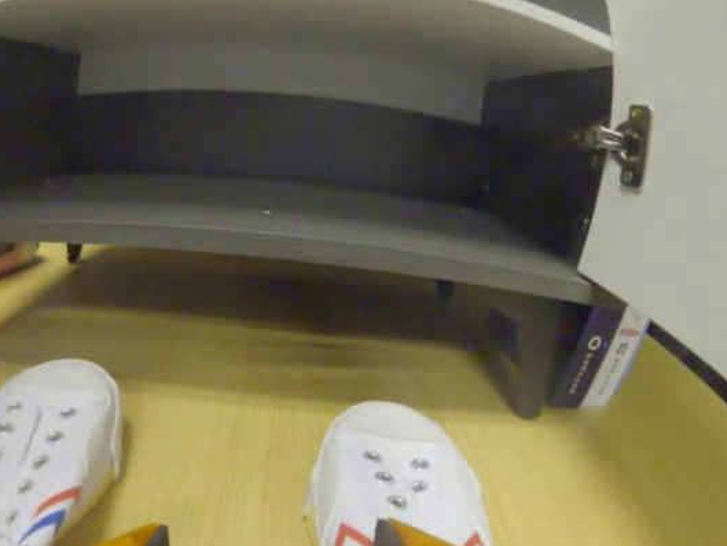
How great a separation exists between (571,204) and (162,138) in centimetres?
40.4

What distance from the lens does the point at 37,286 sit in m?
0.375

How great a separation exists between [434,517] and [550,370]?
0.187m

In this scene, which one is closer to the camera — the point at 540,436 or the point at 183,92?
the point at 540,436

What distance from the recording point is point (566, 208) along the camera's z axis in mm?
312

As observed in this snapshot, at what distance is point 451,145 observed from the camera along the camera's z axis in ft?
1.581

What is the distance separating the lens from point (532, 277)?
254 mm

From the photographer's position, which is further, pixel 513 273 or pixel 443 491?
pixel 513 273

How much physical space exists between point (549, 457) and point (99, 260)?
1.726 feet

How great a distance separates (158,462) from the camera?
0.637ft

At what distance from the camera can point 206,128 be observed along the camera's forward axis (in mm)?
437

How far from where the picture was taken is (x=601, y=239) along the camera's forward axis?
25.8cm

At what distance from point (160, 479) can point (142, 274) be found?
0.323 meters

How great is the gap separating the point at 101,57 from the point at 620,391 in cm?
69.9

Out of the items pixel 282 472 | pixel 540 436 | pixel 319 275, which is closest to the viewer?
pixel 282 472

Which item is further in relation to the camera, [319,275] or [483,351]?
[319,275]

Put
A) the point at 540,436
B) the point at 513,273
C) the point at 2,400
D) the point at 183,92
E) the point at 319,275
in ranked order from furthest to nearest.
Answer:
the point at 319,275, the point at 183,92, the point at 540,436, the point at 513,273, the point at 2,400

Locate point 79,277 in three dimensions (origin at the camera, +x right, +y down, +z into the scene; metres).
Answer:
(-0.310, -0.007, 0.414)

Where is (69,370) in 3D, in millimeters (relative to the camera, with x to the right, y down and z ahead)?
(-158, 55, 194)

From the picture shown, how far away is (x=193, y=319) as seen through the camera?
361 mm

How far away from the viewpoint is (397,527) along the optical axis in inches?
4.95

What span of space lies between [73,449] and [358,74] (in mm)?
468

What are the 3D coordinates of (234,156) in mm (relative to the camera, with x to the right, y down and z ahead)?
(-132, -148, 449)
